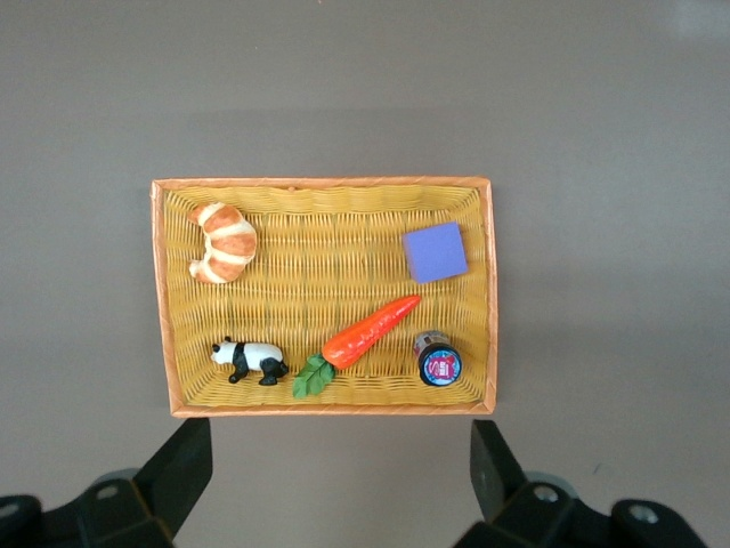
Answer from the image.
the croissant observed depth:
523 mm
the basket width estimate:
280 mm
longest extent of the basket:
398 mm
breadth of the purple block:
66 mm
